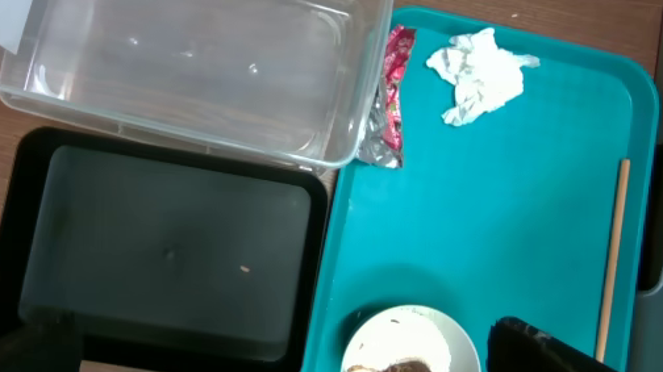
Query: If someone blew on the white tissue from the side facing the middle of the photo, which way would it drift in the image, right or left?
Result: Right.
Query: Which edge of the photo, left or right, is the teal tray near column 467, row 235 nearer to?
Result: Right.
